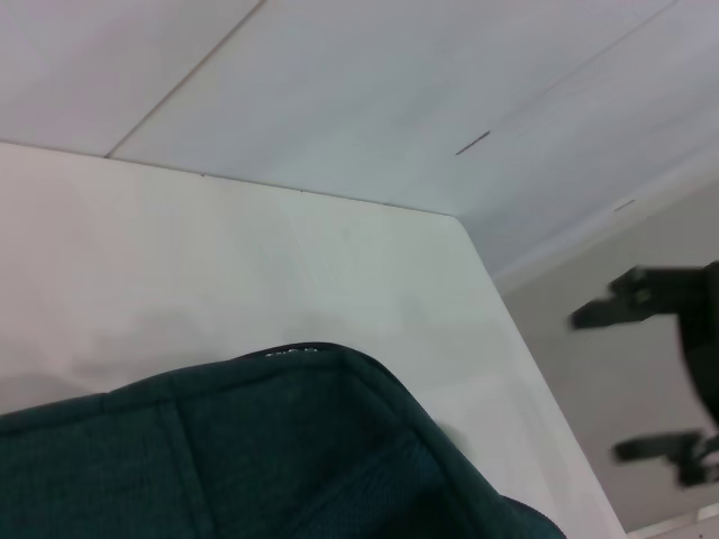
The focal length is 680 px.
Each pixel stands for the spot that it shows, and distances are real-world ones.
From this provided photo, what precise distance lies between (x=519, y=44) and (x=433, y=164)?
0.195 metres

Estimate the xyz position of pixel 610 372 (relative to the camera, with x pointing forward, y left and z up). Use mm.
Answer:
(1548, -579, -224)

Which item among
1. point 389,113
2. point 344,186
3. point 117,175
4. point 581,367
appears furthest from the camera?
point 581,367

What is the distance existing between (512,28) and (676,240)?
1115mm

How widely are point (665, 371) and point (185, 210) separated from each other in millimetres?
1287

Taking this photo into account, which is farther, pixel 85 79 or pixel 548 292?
pixel 548 292

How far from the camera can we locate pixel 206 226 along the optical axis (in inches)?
20.89

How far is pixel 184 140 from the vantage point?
0.500 meters

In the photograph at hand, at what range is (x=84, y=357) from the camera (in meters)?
0.390

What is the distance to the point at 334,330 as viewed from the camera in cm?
59.6

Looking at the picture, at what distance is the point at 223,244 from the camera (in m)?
0.535

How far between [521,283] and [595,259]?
0.564ft

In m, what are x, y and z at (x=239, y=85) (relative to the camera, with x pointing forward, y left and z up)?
(0.465, 0.076, 0.127)

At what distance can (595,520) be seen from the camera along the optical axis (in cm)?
82.3

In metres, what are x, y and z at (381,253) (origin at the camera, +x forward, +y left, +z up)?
(0.738, -0.031, 0.021)

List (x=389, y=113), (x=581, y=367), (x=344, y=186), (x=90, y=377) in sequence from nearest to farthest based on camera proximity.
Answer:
(x=90, y=377) < (x=389, y=113) < (x=344, y=186) < (x=581, y=367)

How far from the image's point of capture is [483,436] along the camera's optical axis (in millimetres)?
714

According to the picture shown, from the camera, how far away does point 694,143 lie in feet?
3.610

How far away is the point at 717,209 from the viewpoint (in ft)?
4.757

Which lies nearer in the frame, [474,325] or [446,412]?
[446,412]

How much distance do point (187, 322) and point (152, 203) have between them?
95 mm

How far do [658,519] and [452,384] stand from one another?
1054 millimetres
